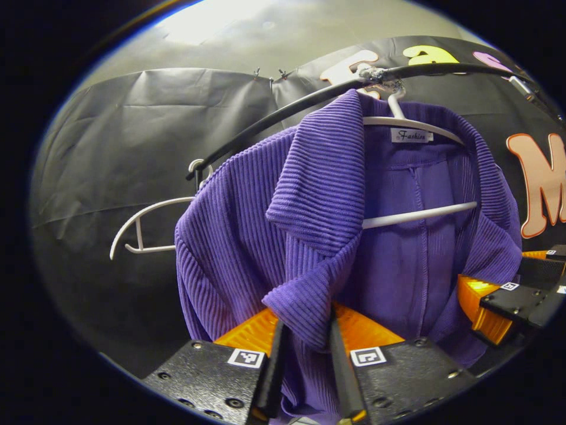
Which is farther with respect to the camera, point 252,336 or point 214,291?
point 214,291

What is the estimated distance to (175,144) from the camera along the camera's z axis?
0.450 m

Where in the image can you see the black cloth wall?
(118, 147)

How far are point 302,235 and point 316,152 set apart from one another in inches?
2.16

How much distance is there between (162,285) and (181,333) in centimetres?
17.2

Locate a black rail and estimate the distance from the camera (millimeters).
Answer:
(283, 114), 209 millimeters

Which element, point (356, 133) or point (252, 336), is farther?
point (356, 133)

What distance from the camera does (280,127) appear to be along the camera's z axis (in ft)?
2.281

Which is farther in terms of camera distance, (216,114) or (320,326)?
(216,114)

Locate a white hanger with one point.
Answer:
(419, 213)

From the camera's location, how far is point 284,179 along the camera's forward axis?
0.101 meters

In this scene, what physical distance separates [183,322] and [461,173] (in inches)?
25.67

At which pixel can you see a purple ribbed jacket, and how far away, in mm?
[236,236], 112 mm

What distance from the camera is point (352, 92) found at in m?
0.108

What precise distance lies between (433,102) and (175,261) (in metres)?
0.817

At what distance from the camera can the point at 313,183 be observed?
0.101 meters

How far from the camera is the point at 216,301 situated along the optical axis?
0.107 meters

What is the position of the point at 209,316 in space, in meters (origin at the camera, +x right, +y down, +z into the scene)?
(-0.053, 0.079, 0.103)

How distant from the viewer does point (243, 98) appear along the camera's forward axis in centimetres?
64.4

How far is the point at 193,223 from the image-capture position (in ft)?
0.367

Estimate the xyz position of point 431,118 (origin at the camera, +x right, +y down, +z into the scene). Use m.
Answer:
(0.138, -0.106, 0.117)
